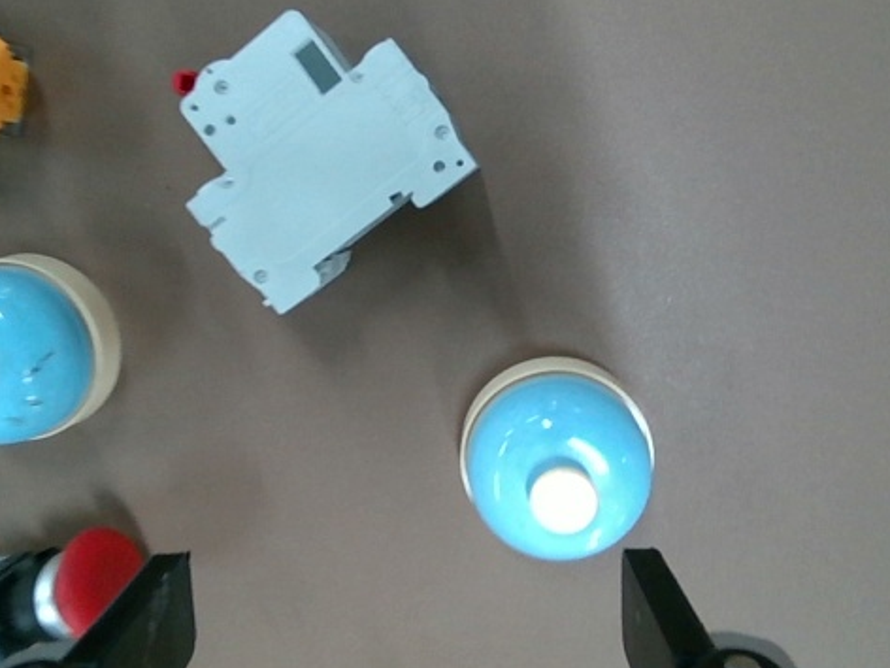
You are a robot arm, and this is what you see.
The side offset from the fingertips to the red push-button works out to 4.6 inches to the left.
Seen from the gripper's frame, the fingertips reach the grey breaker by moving 1.0 inches to the left, 3.7 inches up and 2.1 inches forward.
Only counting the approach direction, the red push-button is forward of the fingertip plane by 2.7 inches.
